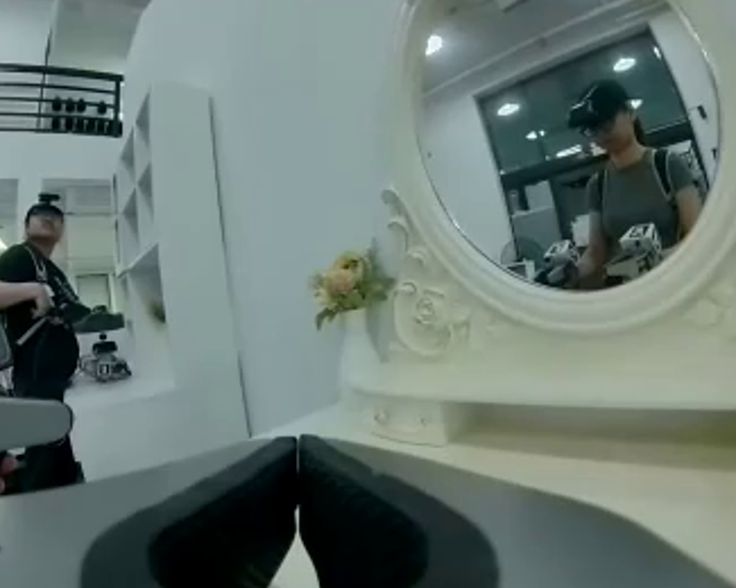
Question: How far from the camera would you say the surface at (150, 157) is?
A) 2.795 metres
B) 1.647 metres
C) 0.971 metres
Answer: C) 0.971 metres

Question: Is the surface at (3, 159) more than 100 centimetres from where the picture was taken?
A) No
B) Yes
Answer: B) Yes

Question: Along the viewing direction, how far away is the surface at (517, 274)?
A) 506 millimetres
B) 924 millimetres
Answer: A) 506 millimetres

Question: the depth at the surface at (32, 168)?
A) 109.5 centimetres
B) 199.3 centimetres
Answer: B) 199.3 centimetres

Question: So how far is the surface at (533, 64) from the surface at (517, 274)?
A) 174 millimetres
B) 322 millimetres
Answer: B) 322 millimetres

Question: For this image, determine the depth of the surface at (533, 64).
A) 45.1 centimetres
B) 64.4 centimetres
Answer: A) 45.1 centimetres

